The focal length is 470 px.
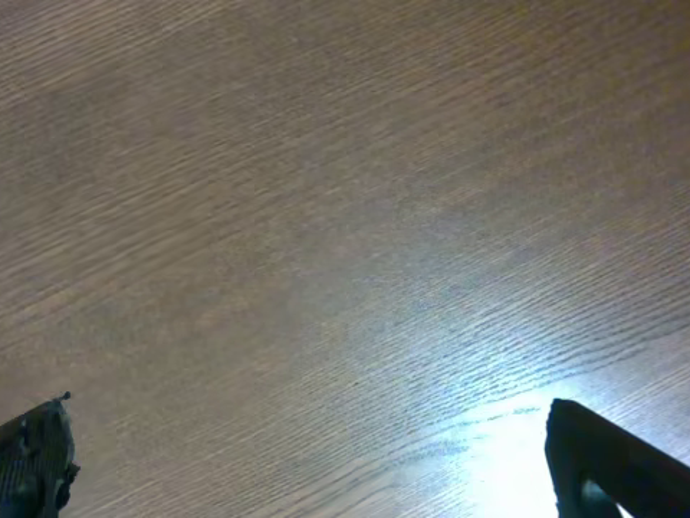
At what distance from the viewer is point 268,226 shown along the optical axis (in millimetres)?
247

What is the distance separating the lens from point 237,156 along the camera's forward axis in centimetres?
24.1

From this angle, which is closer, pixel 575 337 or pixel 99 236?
pixel 99 236

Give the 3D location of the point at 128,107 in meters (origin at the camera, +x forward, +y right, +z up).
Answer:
(0.227, -0.110, 0.077)

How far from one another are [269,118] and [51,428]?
7.61 inches

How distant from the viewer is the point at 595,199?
0.289m

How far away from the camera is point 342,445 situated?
10.42 inches

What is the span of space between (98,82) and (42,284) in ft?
0.349

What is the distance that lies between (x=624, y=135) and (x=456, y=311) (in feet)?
0.473

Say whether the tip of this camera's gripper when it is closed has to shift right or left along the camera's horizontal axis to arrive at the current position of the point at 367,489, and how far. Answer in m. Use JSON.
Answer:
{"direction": "right", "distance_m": 0.022}

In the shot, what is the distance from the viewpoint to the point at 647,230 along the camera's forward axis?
0.298 m

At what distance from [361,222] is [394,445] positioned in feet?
0.424

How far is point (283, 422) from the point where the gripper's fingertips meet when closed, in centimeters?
17.3

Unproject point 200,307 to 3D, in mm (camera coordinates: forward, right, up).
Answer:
(241, -77, -26)

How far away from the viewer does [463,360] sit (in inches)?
10.92

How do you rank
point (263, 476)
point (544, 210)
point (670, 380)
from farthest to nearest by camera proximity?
1. point (670, 380)
2. point (544, 210)
3. point (263, 476)

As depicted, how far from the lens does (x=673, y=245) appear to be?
0.303 metres

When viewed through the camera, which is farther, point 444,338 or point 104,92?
point 444,338

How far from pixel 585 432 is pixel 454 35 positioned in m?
0.234

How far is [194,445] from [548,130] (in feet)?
0.872

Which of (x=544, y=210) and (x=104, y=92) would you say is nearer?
(x=104, y=92)

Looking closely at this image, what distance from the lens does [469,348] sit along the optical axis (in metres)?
0.278

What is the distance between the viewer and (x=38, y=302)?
22.3 centimetres

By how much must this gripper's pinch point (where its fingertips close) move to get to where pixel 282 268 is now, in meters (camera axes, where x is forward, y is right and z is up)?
(0.156, -0.024, 0.029)

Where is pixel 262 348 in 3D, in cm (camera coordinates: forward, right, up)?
(25.0, -4.5, -4.9)

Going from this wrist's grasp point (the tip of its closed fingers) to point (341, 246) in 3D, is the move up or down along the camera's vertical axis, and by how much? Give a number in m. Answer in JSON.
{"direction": "up", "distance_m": 0.041}

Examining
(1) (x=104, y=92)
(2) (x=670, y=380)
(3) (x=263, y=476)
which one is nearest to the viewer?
(1) (x=104, y=92)
